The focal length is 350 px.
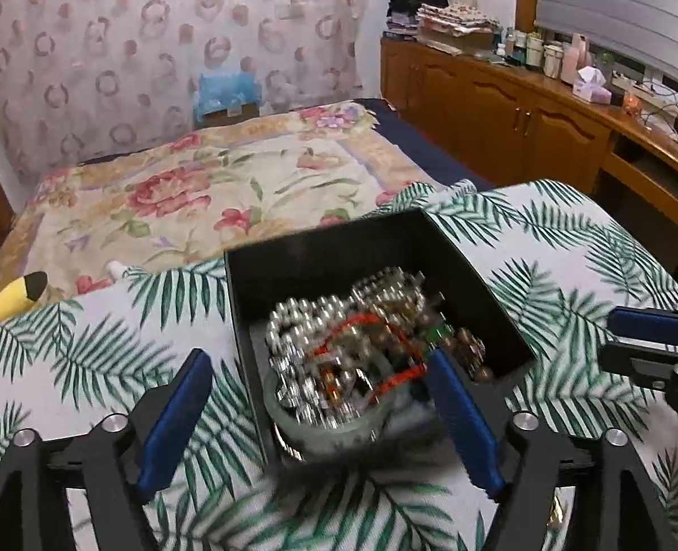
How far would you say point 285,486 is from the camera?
6.02 inches

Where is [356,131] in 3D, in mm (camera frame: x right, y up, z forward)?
(65, 511, 1163)

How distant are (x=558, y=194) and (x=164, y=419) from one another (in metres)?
0.43

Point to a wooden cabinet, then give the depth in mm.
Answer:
(519, 126), 1178 mm

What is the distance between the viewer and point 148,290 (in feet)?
0.81

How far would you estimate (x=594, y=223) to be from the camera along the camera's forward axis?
30.5 centimetres

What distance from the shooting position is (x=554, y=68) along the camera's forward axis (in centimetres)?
112.1

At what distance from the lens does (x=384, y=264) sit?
9.40 inches

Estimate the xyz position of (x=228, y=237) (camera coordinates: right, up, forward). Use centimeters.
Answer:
(-24.2, 8.3, 72.9)

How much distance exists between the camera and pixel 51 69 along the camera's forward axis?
1093 mm

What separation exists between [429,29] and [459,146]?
649 millimetres

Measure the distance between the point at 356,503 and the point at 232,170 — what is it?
0.98 m

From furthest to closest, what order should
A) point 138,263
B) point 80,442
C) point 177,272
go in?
point 138,263 → point 177,272 → point 80,442

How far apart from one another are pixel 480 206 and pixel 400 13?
6.380 feet

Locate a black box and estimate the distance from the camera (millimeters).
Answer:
(321,239), 208 millimeters

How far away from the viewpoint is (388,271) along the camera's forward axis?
0.799 ft

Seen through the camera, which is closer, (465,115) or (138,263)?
(138,263)

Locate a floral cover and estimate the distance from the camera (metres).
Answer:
[209, 194], 0.878 metres

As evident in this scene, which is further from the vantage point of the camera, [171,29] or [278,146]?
[171,29]

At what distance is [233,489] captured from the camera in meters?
0.15
